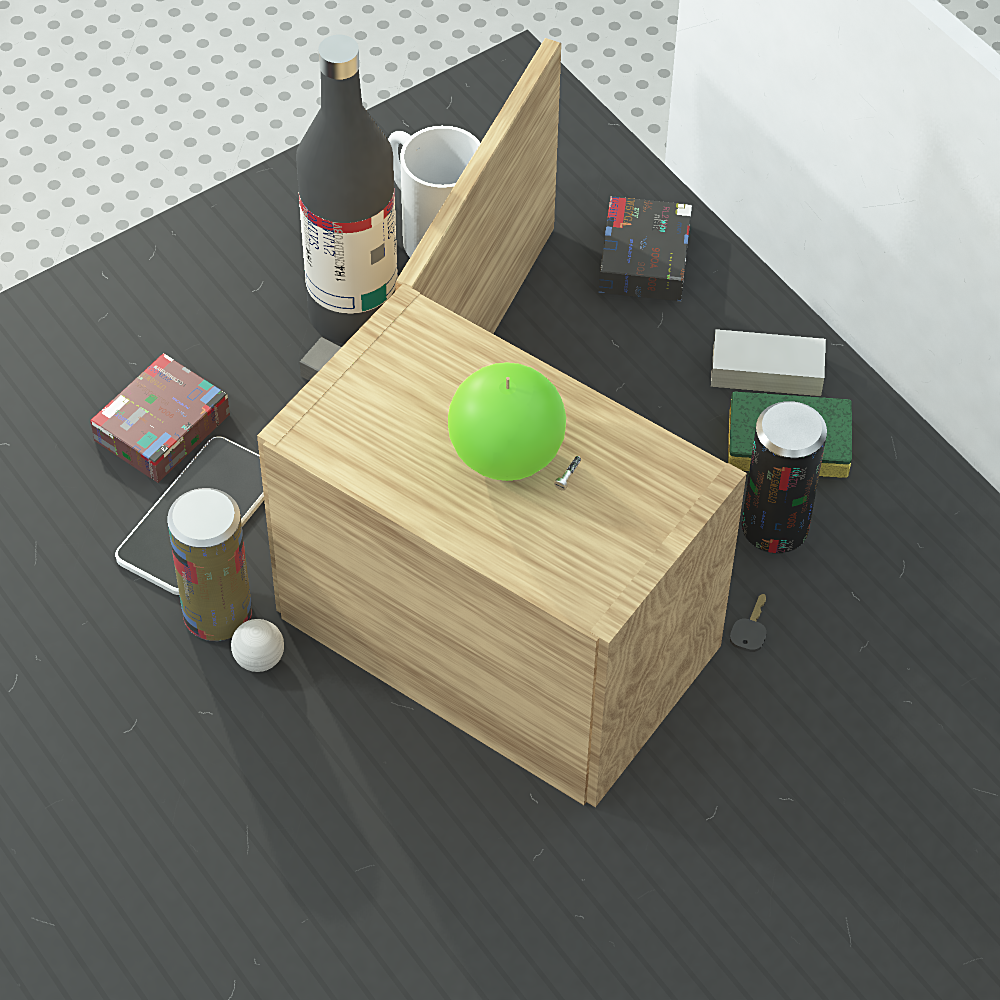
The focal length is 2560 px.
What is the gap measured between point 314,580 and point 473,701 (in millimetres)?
148

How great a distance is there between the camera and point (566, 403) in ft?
5.961

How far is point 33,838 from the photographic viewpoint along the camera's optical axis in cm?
186.0

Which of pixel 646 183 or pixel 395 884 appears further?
pixel 646 183

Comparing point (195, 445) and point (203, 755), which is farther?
point (195, 445)

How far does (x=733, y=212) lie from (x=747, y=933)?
0.985 meters

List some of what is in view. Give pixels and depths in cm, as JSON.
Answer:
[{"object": "key", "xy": [750, 630], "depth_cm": 196.7}, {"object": "can", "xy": [210, 563], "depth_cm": 187.2}]

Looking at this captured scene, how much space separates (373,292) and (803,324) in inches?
14.32

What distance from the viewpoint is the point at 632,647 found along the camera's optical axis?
1.753 meters

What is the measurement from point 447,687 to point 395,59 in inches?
74.60

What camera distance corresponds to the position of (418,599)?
181.3cm

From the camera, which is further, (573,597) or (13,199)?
(13,199)

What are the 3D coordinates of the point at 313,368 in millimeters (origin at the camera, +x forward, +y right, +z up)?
(2092, -152, 107)

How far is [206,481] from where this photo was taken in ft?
6.690

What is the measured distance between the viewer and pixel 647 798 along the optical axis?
1885 mm

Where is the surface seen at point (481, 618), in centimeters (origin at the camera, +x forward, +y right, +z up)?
(177.6, -1.3, -8.2)

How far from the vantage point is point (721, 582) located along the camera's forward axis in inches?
73.65

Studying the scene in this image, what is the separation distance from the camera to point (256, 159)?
3500 mm
